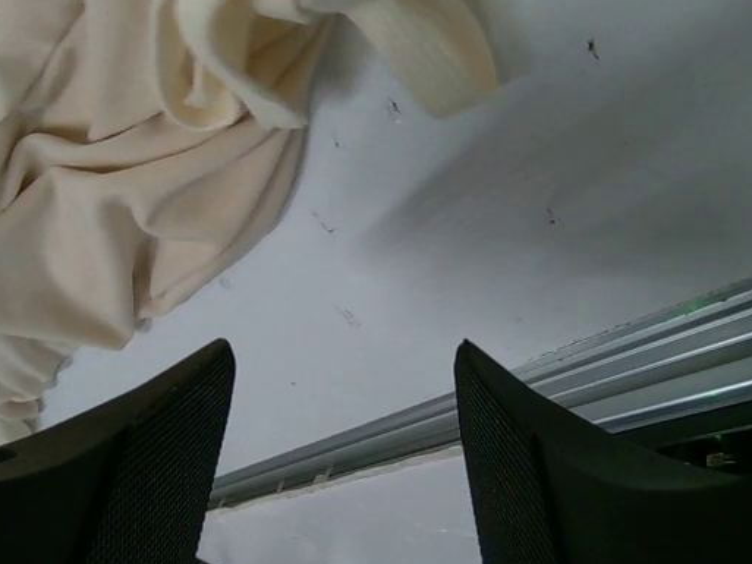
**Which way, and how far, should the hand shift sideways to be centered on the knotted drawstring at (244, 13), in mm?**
Left: 17 millimetres.

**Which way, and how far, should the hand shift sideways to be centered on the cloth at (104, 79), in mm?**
Left: 67 millimetres.

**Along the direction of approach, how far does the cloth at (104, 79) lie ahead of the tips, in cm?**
~6 centimetres.

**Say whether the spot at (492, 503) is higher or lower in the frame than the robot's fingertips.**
Lower.

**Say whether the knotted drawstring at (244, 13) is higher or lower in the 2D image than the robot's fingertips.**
Higher.

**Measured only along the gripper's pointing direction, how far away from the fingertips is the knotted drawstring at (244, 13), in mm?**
~24 millimetres.

